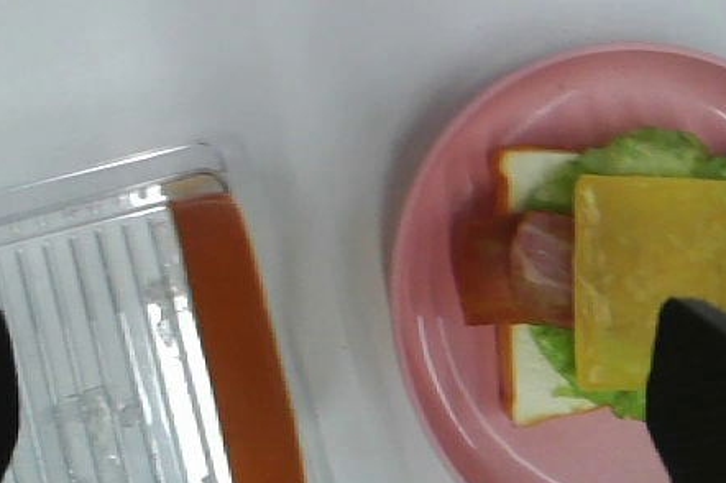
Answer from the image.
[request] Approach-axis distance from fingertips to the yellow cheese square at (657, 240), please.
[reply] 18.1 centimeters
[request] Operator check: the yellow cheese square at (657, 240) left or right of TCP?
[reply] Right
